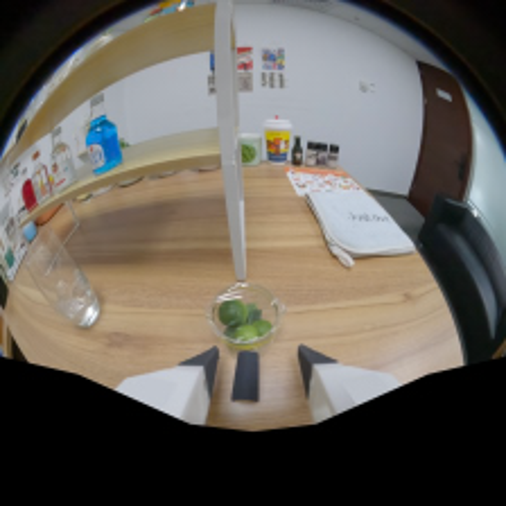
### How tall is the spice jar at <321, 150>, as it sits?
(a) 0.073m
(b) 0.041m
a

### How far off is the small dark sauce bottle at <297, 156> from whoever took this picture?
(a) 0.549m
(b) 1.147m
a

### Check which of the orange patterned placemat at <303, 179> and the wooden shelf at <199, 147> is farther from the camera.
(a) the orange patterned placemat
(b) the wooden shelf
a

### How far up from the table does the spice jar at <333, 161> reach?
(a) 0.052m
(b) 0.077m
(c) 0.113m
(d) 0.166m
b

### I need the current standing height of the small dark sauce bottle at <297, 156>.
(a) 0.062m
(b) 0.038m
a

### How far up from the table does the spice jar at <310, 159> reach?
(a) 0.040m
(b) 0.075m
b

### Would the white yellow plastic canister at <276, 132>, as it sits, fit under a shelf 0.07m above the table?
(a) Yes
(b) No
b

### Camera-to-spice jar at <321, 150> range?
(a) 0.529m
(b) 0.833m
a

